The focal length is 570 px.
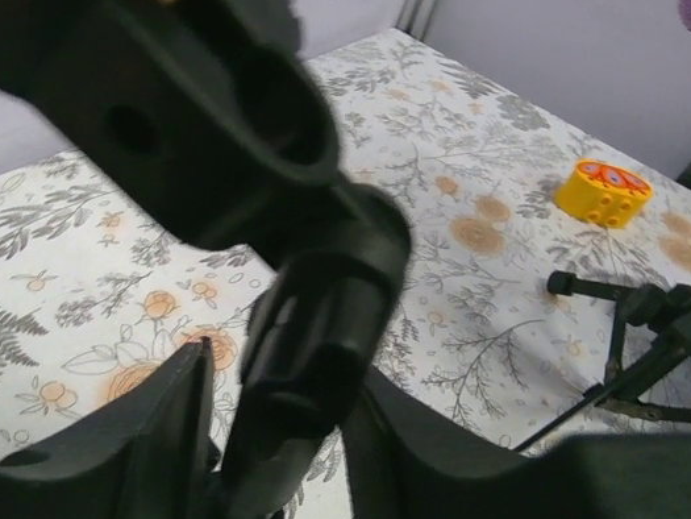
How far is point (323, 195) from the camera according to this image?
0.066 m

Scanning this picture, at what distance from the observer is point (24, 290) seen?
10.92 inches

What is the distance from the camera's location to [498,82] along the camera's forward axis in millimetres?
674

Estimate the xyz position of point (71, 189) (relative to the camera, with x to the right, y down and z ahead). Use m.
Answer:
(-0.172, -0.044, 0.338)

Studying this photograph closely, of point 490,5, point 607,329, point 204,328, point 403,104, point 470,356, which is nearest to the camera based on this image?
point 204,328

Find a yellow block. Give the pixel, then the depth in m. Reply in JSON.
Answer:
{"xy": [604, 191], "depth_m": 0.456}

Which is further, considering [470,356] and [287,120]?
[470,356]

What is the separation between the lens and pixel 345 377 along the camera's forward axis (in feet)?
0.225

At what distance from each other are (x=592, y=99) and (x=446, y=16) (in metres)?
0.187

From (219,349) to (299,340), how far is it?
0.761ft

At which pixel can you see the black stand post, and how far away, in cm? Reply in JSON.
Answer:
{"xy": [299, 365], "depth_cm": 6.8}

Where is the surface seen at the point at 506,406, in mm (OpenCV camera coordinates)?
(86, 81, 319)

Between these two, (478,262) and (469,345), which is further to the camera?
(478,262)

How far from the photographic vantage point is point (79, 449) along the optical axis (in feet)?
0.234

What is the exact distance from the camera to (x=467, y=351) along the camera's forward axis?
33.9 cm

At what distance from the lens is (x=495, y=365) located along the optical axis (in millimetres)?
338

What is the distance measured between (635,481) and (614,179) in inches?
18.80

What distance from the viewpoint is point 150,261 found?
0.316 m

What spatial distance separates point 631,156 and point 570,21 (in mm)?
151
